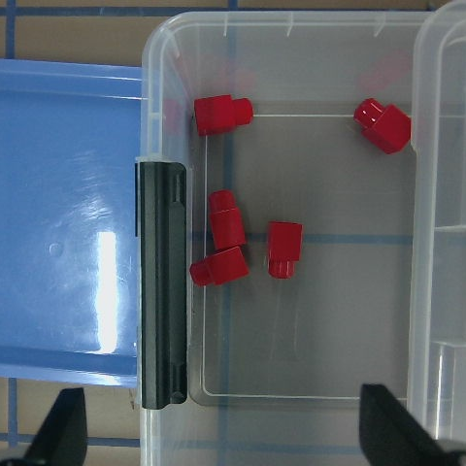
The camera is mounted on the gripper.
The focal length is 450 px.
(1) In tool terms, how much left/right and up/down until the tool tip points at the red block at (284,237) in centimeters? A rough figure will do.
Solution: 9 centimetres right and 2 centimetres up
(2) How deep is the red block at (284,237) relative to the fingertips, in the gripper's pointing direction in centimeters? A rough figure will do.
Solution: about 30 centimetres
